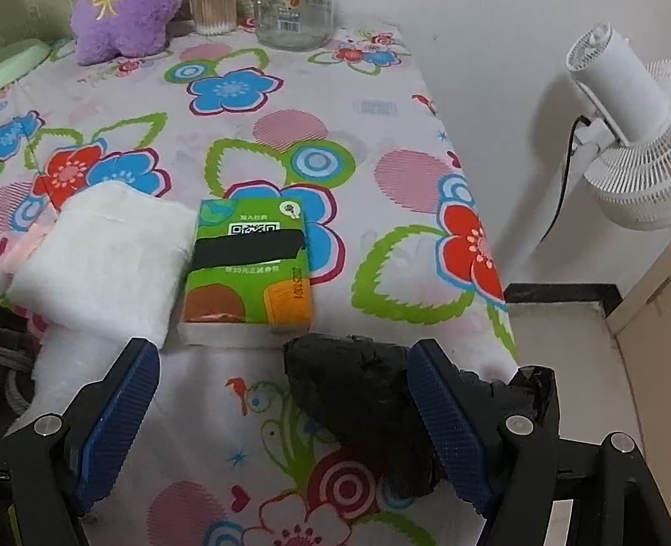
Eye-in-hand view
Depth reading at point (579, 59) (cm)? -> 39 cm
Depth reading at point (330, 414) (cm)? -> 14 cm
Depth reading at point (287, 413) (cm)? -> 15 cm
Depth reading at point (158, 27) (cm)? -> 35 cm
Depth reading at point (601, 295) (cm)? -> 108 cm
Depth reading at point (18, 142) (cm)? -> 25 cm
